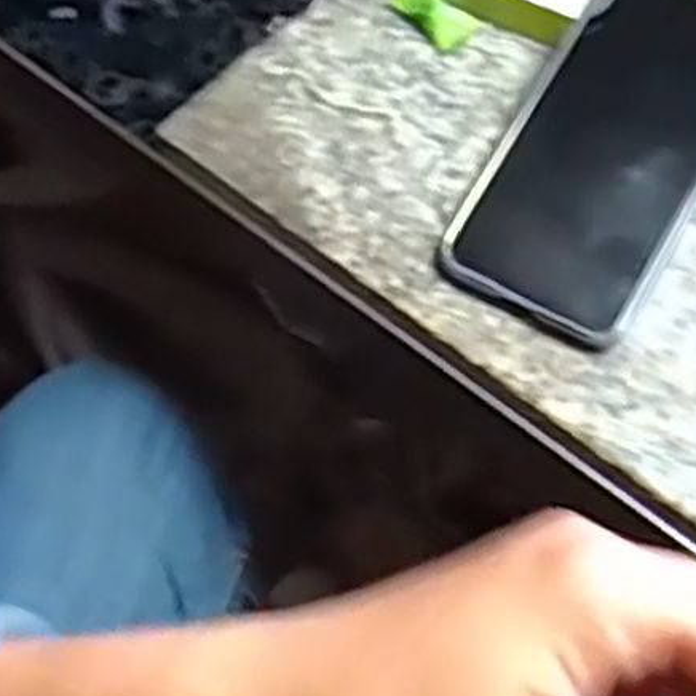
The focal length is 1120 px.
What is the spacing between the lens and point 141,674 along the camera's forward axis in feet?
0.77

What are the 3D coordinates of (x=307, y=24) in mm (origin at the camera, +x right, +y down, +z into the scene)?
(-17, -138, 486)

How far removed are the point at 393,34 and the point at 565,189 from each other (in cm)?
11.7

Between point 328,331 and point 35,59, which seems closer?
point 35,59

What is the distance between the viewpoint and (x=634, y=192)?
16.36 inches

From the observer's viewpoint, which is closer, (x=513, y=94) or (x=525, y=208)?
(x=525, y=208)

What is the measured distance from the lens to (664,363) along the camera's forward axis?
0.40 m

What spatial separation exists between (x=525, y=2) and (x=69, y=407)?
269 millimetres

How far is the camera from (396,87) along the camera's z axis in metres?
0.47

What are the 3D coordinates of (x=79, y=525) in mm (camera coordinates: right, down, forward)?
(-113, 75, 470)

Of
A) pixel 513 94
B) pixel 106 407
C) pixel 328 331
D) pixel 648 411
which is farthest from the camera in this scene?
pixel 328 331

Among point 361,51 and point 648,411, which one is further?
point 361,51

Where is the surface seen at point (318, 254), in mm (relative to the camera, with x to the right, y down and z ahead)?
(-11, -35, 428)

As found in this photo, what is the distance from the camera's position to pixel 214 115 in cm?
45.8

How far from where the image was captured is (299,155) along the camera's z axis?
449 mm

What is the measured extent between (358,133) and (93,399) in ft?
0.58

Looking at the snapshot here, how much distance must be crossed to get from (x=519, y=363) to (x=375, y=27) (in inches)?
6.78

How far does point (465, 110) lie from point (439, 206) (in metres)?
0.05

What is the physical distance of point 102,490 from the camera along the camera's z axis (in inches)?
19.13

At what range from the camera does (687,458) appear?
383 mm

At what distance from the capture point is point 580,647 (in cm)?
20.8

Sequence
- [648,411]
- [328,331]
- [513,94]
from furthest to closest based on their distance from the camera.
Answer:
[328,331]
[513,94]
[648,411]
